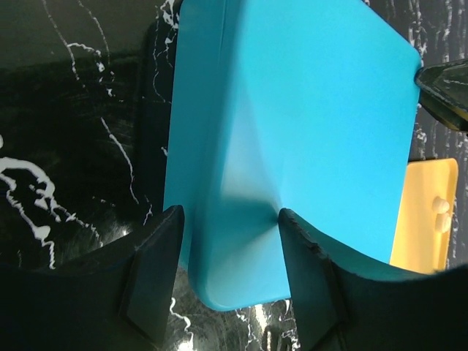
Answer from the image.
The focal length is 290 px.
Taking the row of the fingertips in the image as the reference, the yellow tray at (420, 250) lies below it.
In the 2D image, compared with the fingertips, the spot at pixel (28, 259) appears lower.
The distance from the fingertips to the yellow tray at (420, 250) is 440mm.
